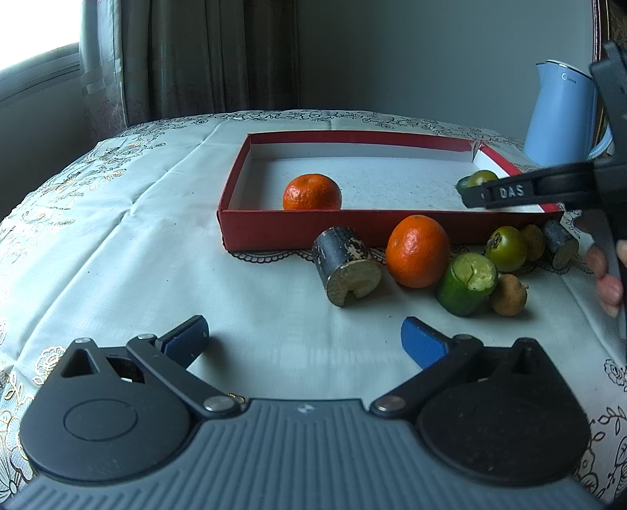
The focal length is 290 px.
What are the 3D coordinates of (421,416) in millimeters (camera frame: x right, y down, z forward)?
(26, 37, 53)

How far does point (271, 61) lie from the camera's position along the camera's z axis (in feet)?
3.320

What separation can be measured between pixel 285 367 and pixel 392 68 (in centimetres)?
120.9

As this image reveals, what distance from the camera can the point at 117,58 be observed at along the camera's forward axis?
0.483 m

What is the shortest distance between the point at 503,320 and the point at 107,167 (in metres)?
0.510

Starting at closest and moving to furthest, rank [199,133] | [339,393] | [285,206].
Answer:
[339,393]
[285,206]
[199,133]

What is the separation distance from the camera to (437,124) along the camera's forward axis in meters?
0.557

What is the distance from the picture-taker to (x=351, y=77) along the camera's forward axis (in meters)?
1.067

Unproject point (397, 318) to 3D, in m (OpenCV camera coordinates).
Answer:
(0.053, 0.040, 0.161)

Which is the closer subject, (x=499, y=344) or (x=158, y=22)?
(x=499, y=344)

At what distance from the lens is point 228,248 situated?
203 millimetres

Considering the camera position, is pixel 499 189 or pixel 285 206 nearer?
pixel 499 189

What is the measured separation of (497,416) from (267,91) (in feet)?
4.152

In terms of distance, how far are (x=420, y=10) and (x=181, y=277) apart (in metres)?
1.242

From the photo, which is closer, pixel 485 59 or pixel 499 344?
pixel 499 344

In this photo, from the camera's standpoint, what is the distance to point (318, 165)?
0.323m

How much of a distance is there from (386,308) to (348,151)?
0.777 ft

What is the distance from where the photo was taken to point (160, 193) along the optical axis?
0.278 m

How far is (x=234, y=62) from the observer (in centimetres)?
80.3

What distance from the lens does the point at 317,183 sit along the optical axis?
0.681 feet

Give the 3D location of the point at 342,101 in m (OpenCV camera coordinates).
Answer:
(0.158, -0.644, 1.146)

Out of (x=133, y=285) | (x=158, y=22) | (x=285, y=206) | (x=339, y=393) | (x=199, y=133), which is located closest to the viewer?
(x=339, y=393)
